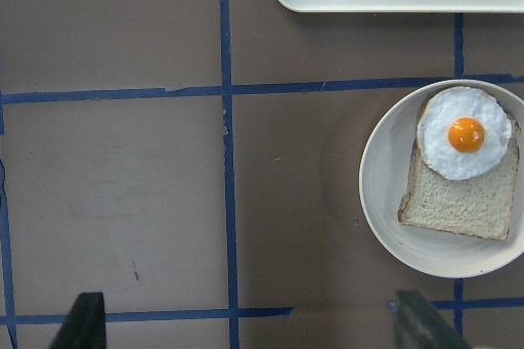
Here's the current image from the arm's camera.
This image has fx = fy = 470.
the egg grasp width - 4 in
camera depth of the plate seen at x=438, y=254 - 19 in
camera depth of the egg - 18 in
